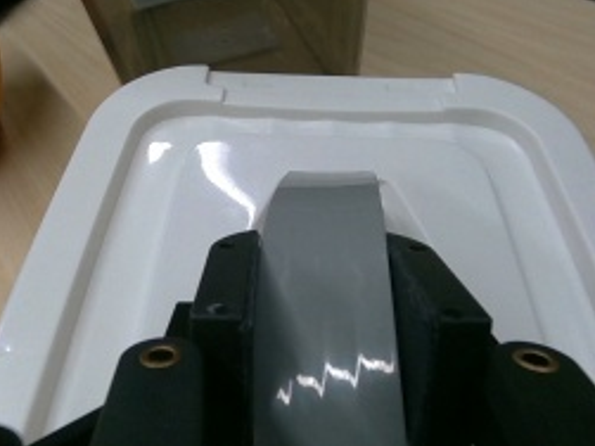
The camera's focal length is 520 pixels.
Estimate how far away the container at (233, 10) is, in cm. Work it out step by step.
True size ≈ 13.1 cm
Opposite edges: (91, 16), (363, 16)
Apparent size = 363 − 91 = 272 px
Distance from the camera = focal length × true size / apparent size = 520 × 13.1 / 272 = 25.0 cm
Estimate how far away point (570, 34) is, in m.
0.31
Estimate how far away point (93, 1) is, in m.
0.22
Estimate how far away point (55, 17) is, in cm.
41.4
